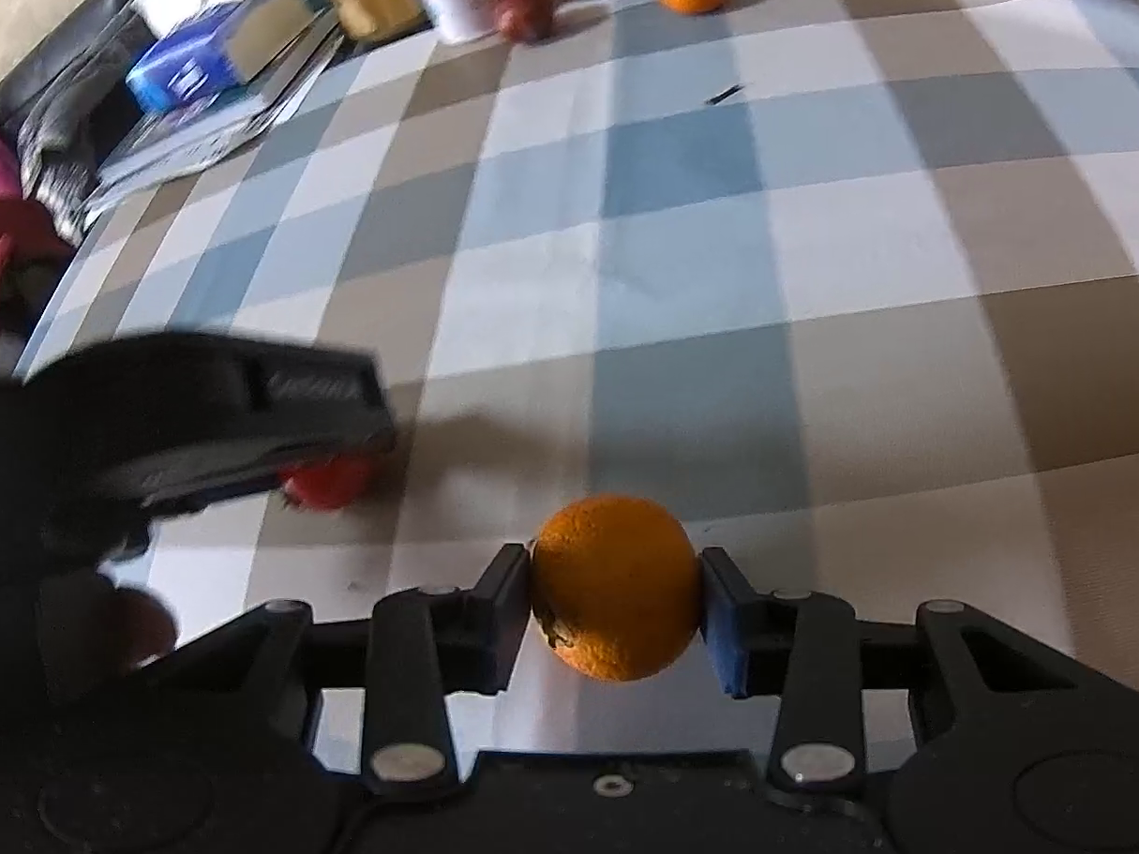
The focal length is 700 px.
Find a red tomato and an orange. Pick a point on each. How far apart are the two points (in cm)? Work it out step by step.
Red tomato: at (325, 486), depth: about 20.5 cm
Orange: at (617, 595), depth: about 11.8 cm
Gap in the image plane: about 9.1 cm
Depth gap = 20.5 - 11.8 = 8.7 cm
Straight-line distance = sqrt(gap in the image plane^2 + depth gap^2) = sqrt(9.1^2 + 8.7^2) = 12.6 cm
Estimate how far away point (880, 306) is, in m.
0.21
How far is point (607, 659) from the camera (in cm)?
12.0
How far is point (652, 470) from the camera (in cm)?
19.9
